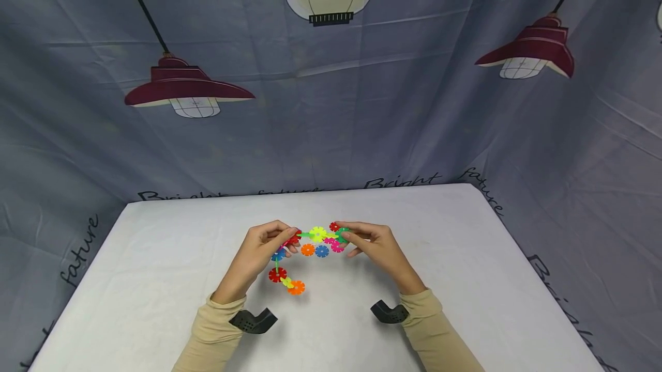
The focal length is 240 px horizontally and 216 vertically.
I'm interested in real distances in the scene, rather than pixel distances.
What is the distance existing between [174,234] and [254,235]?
32.6cm

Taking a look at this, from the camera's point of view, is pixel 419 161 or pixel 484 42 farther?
pixel 419 161

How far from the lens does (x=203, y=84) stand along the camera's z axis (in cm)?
38.8

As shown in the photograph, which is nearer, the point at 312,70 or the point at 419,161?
the point at 312,70

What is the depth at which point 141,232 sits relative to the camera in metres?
0.610

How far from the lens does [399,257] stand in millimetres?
411

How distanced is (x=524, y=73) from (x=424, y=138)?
0.742 ft

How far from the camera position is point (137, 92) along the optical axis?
388 millimetres

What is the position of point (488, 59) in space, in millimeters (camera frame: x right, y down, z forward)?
(304, -262, 452)

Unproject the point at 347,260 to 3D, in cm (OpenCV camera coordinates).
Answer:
(5.2, 19.2, 56.6)

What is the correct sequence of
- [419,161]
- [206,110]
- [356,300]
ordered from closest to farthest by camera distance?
[206,110], [356,300], [419,161]

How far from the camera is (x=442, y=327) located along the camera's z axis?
365 millimetres

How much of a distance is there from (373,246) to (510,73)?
47.8cm

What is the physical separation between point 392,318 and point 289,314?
0.205m

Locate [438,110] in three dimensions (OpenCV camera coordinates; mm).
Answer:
(247, -185, 531)

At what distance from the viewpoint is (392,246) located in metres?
0.417

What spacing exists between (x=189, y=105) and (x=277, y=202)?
34.8cm

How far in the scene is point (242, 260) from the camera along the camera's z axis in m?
0.389

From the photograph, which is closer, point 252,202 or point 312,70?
point 312,70

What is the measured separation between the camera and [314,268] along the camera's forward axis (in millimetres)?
552

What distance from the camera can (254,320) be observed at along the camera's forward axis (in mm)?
370

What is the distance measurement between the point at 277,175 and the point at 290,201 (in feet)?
0.362

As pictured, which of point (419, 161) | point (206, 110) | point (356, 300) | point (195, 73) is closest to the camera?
point (195, 73)
